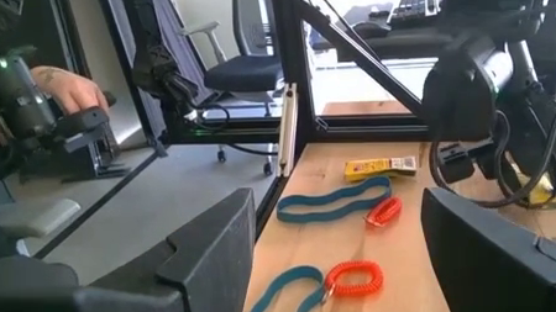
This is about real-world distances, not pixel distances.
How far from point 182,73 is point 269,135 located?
0.655 ft

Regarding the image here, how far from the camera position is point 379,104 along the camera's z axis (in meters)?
0.743

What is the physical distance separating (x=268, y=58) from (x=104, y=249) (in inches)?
53.75

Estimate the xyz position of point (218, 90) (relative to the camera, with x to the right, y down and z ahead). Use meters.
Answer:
(-0.344, -0.384, 2.343)

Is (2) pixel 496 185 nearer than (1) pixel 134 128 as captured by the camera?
Yes

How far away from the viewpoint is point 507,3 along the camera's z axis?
1.070ft

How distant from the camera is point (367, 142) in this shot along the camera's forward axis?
0.654 m

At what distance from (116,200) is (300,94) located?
1908 mm

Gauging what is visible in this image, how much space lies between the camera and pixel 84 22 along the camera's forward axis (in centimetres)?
243.6

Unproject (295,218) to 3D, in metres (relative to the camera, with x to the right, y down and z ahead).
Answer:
(0.023, 0.077, 0.495)

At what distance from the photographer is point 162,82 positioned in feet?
2.276

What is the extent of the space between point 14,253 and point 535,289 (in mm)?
779

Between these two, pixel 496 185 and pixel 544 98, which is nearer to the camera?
pixel 544 98

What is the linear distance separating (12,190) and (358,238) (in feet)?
9.217

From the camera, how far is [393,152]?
610 millimetres

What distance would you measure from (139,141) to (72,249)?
1.197 metres

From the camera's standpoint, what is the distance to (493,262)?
71 mm

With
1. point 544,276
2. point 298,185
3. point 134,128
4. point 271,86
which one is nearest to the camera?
point 544,276

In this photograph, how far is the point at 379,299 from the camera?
371 millimetres

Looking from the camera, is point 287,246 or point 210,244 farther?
point 287,246

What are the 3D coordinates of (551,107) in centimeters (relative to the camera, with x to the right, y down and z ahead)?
(25.6, -4.5, 35.1)

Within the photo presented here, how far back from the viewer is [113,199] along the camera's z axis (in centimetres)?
230.4

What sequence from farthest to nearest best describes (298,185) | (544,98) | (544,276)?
(298,185) → (544,98) → (544,276)
